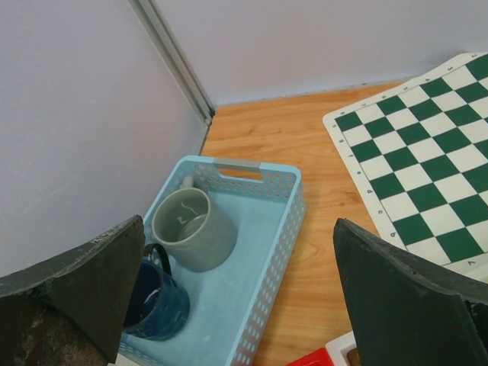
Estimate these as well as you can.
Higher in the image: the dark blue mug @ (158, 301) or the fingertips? The fingertips are higher in the image.
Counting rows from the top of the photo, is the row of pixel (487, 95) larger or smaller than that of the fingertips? The row number is smaller for pixel (487, 95).
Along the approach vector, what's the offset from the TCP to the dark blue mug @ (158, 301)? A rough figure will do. 6 centimetres or so.
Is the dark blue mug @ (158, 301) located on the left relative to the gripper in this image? yep
